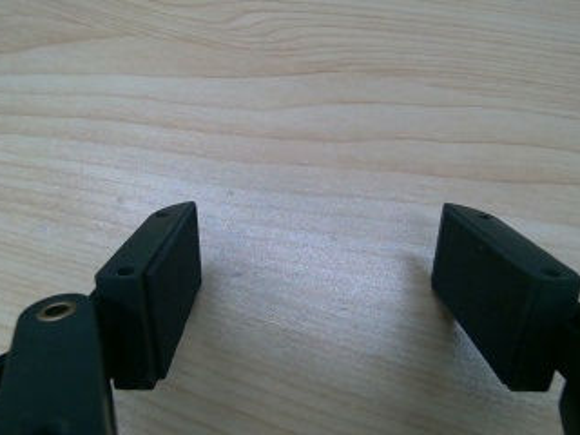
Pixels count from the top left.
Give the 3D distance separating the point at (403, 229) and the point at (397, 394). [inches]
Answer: approximately 1.7 in
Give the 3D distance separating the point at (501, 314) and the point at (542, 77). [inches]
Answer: approximately 4.5 in
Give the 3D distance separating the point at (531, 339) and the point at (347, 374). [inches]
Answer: approximately 1.6 in
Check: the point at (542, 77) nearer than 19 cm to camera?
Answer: yes
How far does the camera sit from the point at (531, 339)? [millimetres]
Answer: approximately 65 mm
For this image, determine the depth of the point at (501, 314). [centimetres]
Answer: approximately 7.0 cm
